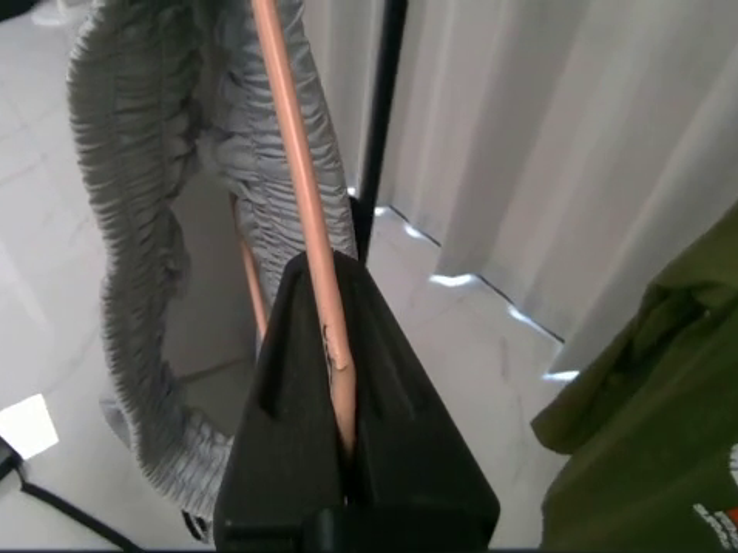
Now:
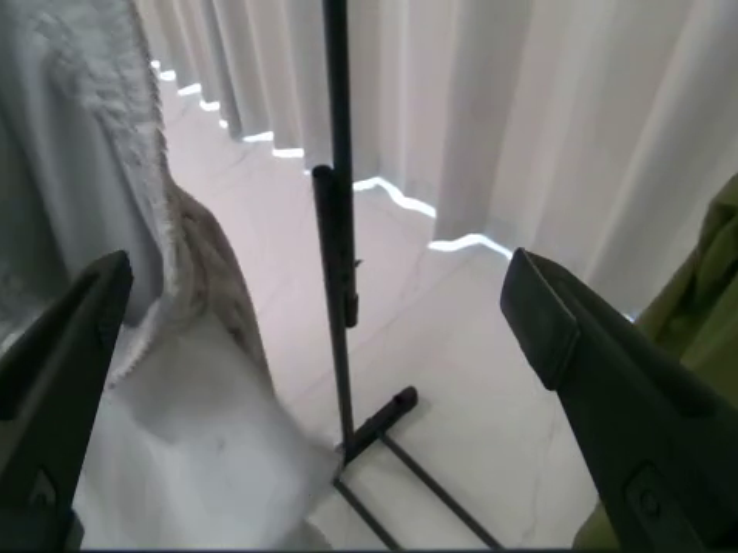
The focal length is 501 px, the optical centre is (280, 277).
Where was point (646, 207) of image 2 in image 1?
[638, 275]
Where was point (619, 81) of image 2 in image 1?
[630, 154]
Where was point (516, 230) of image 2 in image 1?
[513, 277]
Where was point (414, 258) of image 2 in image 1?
[411, 290]
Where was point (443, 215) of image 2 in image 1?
[447, 254]
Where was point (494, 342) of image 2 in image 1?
[478, 380]
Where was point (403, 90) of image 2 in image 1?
[427, 128]
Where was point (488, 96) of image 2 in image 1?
[507, 148]
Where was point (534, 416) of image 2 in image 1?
[506, 456]
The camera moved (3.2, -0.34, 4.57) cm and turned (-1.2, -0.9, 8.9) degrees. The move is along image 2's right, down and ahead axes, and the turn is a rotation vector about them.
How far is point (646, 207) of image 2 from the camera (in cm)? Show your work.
Match in image 1: (638, 275)
Lens distortion: small
Corrected for the turn = (638, 275) rotated by (1.2, 0.9, -8.9) degrees = (645, 208)
Disparity in x = 645 - 646 = -1 px, too small to triangulate
Depth by eye: about 94.7 cm
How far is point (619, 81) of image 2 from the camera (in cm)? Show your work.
Match in image 1: (630, 154)
Lens distortion: small
Corrected for the turn = (630, 154) rotated by (1.2, 0.9, -8.9) degrees = (620, 87)
Disparity in y = 87 - 81 = 6 px, too small to triangulate
Depth by eye: about 89.2 cm
